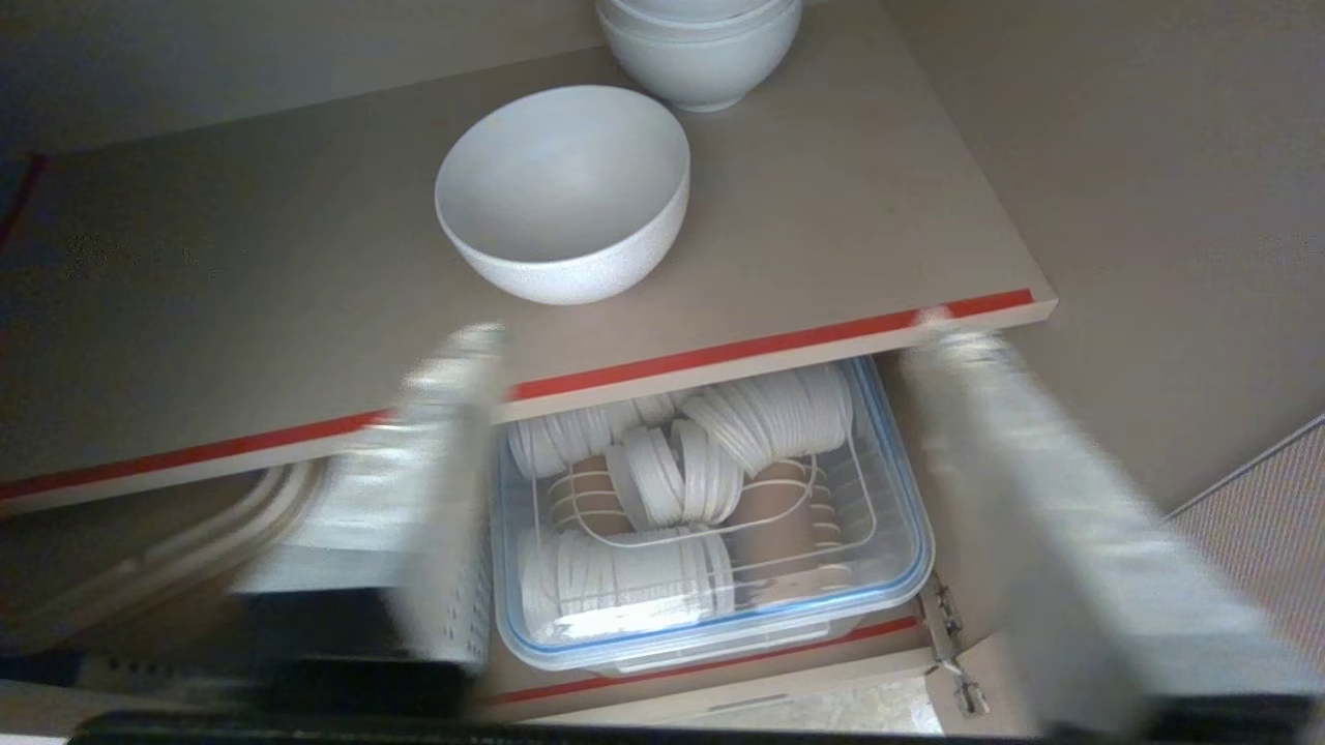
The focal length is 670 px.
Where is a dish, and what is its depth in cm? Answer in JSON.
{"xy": [563, 191], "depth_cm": 34.5}
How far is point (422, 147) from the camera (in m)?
0.421
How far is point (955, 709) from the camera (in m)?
0.560
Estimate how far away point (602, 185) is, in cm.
34.3
